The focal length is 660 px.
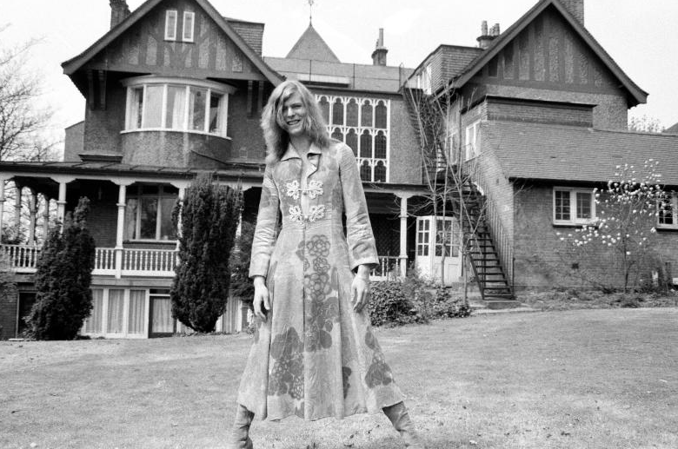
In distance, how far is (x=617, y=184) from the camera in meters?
18.9

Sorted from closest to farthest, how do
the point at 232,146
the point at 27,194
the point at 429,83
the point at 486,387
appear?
1. the point at 486,387
2. the point at 232,146
3. the point at 429,83
4. the point at 27,194

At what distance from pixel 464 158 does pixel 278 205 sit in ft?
62.9

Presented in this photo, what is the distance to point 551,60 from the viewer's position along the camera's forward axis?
2531 cm

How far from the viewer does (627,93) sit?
84.2 ft

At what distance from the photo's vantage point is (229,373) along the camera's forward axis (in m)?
8.45

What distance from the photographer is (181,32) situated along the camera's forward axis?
2192cm

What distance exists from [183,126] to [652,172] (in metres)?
14.3

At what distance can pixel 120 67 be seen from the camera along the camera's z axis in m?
21.6

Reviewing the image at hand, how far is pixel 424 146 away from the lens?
24.1 meters

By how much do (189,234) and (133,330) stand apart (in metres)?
5.92

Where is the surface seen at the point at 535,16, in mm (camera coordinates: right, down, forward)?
(7363, -7775, 24696)

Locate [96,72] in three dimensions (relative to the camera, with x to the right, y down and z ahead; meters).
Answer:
(-8.05, -5.04, 21.69)

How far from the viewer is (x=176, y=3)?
21966mm

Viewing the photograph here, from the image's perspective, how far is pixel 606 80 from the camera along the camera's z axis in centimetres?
2568

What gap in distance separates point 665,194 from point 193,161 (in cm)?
1428

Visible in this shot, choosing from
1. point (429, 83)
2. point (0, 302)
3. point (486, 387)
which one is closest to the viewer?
point (486, 387)

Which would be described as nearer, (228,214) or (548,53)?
(228,214)

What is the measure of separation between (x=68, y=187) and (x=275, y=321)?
64.4 ft

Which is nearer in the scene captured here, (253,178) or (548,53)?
(253,178)

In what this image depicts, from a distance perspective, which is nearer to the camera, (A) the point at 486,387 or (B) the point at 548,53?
(A) the point at 486,387

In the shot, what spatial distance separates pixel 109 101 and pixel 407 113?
10865mm

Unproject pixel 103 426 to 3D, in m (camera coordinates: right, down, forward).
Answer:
(-2.02, 1.73, 5.63)
